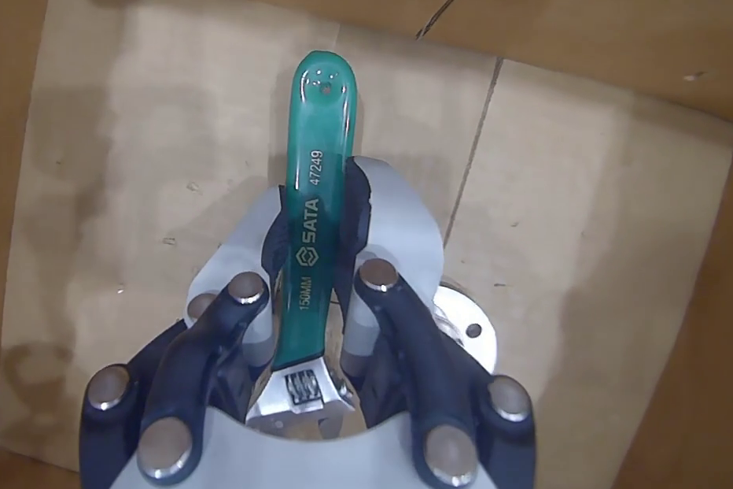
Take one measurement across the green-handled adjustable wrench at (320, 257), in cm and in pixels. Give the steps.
True size ≈ 12.2 cm
Edge pixels: (299, 415), (347, 63)
Size in pixels = √((347 − 299)² + (415 − 63)²) = 355 px
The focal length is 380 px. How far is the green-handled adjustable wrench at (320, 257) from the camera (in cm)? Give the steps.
Distance from the camera = focal length × true size ÷ size in pixels = 380 × 12.2 ÷ 355 = 13.1 cm
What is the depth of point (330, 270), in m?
0.134
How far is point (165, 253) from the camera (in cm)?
15.6
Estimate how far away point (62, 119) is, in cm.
15.0
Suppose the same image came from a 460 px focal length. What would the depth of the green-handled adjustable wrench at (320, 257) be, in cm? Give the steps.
Distance from the camera = focal length × true size ÷ size in pixels = 460 × 12.2 ÷ 355 = 15.8 cm
